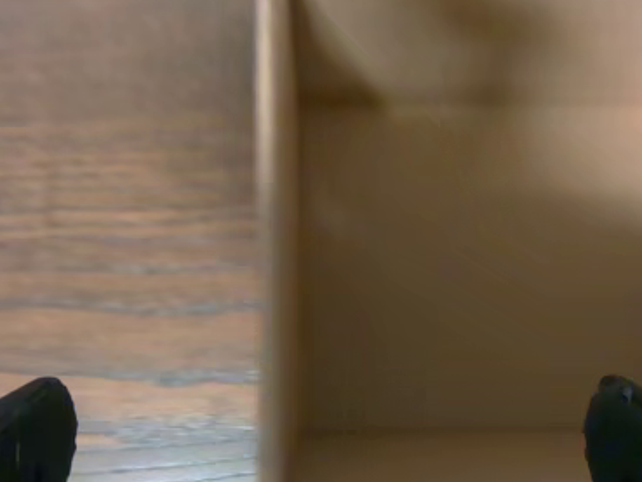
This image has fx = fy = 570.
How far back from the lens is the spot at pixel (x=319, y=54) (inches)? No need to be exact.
In camera coordinates, the spot at pixel (x=319, y=54) has a depth of 8 inches.
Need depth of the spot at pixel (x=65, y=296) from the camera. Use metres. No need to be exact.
In this image, the depth of the spot at pixel (x=65, y=296) is roughly 0.22 metres.
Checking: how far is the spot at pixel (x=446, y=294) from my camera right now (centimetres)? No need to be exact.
Relative to the camera, the spot at pixel (x=446, y=294) sits at a depth of 22 centimetres.
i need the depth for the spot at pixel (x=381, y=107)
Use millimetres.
From the lens, the spot at pixel (x=381, y=107) is about 232 millimetres away.
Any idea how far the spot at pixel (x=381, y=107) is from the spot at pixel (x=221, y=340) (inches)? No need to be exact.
The direct distance between the spot at pixel (x=381, y=107) and the spot at pixel (x=221, y=340) works out to 4 inches.
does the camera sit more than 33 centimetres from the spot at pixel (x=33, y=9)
nope
